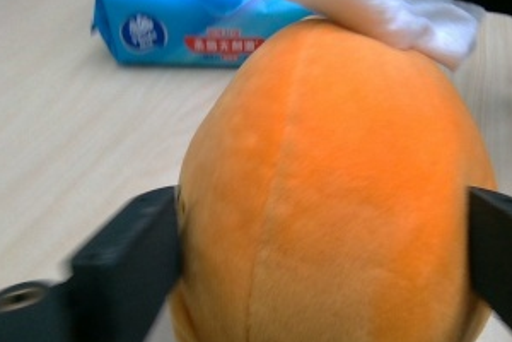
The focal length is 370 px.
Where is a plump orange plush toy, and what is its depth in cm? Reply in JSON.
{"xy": [325, 300], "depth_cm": 7.2}
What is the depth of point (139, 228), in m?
0.07
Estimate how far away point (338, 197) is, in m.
0.07
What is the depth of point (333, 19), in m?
0.10
